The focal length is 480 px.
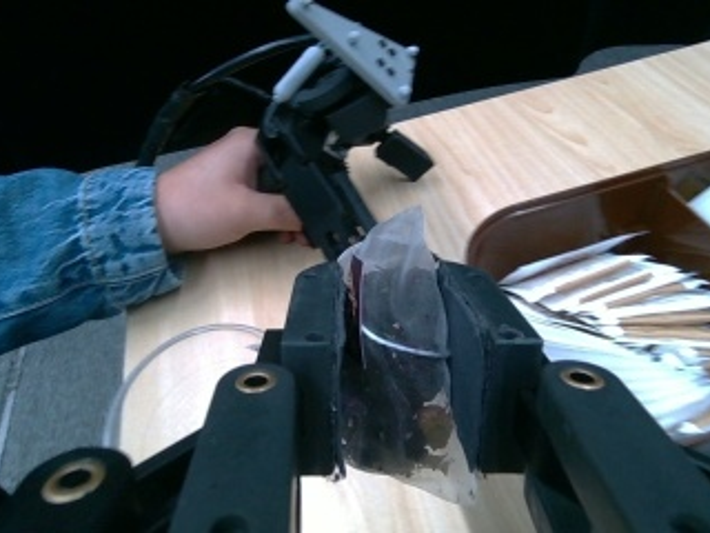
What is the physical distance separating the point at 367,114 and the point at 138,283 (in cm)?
16.4

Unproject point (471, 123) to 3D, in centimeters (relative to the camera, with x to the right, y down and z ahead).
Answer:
(9.7, -11.9, 40.3)

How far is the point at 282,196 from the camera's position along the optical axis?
292 mm

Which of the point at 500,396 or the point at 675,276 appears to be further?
the point at 675,276

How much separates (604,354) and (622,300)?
1.92 inches

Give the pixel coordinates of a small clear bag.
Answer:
[389,252]

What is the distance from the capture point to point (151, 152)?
0.984ft

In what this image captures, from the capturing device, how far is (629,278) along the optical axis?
0.243 metres

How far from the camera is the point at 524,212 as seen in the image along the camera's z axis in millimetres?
246

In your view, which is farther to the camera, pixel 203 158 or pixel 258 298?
pixel 258 298

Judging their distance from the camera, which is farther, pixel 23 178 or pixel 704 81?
pixel 704 81

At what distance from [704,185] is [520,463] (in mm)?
255

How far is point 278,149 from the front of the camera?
0.866ft

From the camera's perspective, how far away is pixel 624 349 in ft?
0.665

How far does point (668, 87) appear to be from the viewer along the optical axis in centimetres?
40.3

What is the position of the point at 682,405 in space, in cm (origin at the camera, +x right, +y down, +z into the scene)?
(12.3, 5.2, 18.2)

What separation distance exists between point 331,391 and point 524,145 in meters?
0.348

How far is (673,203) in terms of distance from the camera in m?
0.254
